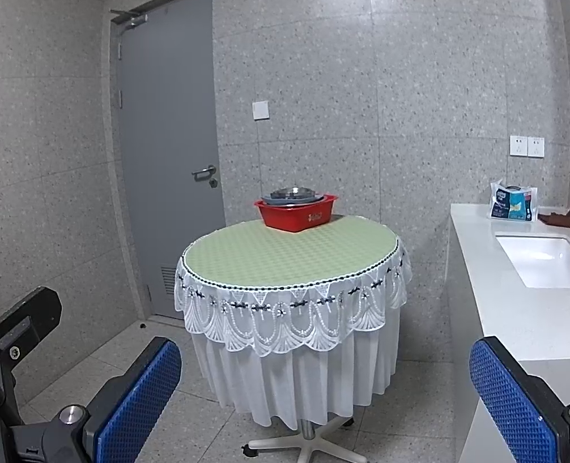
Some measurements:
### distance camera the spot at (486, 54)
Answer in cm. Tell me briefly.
In this image, the depth of the spot at (486, 54) is roughly 126.2 cm.

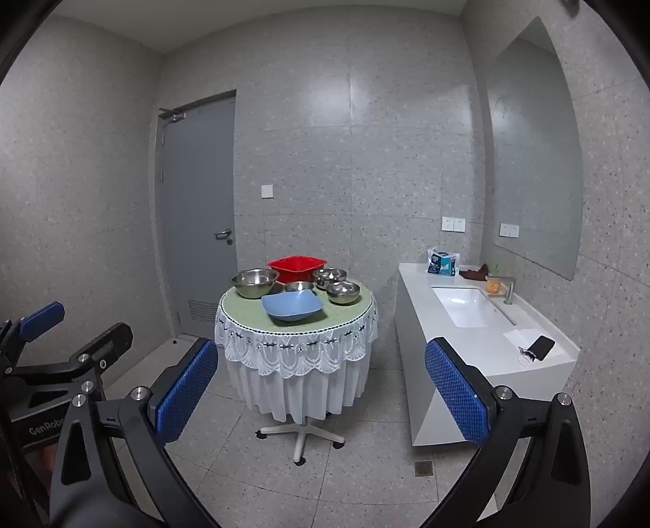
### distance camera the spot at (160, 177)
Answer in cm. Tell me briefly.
In this image, the depth of the spot at (160, 177) is roughly 176.4 cm.

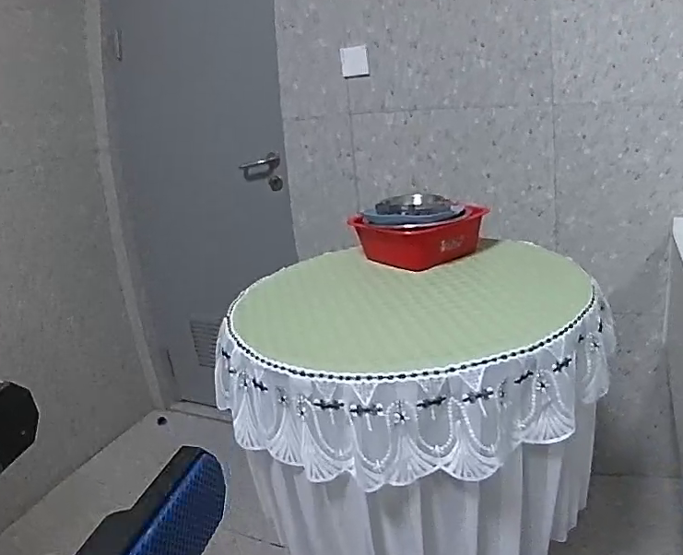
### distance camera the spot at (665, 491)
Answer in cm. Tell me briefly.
In this image, the depth of the spot at (665, 491) is roughly 139.0 cm.

